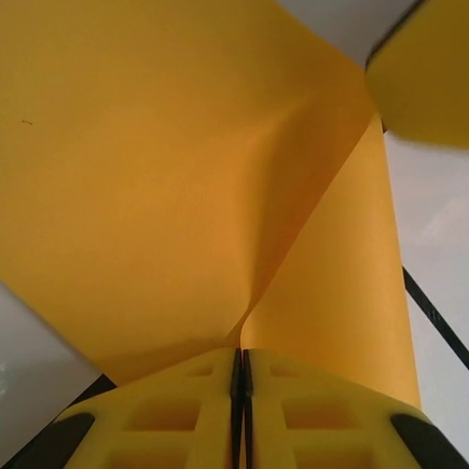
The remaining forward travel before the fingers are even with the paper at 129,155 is 2.2 cm.
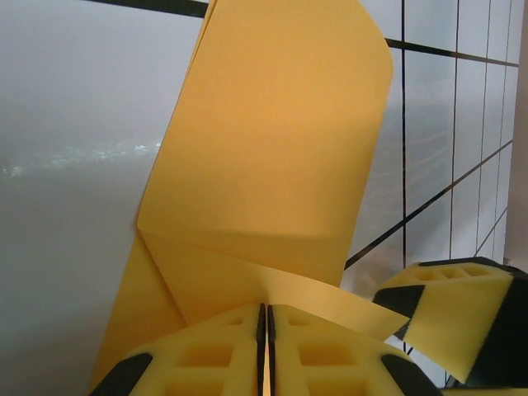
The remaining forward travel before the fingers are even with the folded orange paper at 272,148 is 3.7 cm.
